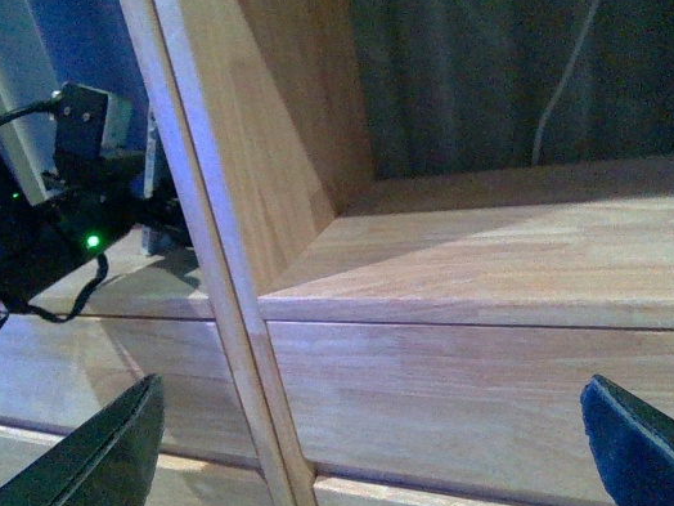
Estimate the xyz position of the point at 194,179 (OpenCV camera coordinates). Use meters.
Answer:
(-0.092, -0.047, 0.333)

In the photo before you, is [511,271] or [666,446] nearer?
[666,446]

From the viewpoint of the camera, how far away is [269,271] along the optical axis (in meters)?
0.38

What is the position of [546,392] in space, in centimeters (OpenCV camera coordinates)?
(12.9, 8.6, 31.3)

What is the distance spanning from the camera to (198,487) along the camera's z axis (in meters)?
0.48

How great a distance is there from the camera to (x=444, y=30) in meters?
0.61

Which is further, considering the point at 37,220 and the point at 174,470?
the point at 174,470

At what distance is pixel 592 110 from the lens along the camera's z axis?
0.59 meters

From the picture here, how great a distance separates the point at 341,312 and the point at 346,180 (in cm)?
22.8

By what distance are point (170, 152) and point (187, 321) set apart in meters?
0.14

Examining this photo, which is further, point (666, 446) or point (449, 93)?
point (449, 93)

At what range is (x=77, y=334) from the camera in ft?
1.48

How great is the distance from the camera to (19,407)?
536mm

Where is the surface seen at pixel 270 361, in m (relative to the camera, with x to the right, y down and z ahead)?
(-0.050, 0.082, 0.383)

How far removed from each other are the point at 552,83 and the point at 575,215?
10.03 inches

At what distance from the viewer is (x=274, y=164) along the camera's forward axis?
1.295 feet

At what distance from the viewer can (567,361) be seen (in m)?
0.30

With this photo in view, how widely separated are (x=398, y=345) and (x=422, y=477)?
0.12 m

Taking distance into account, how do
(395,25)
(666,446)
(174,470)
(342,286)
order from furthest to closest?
(395,25), (174,470), (342,286), (666,446)

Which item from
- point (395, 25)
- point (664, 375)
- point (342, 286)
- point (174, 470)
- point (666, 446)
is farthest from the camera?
point (395, 25)

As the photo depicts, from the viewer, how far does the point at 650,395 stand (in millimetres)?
290

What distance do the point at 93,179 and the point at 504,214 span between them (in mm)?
328

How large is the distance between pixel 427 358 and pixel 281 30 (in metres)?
0.27
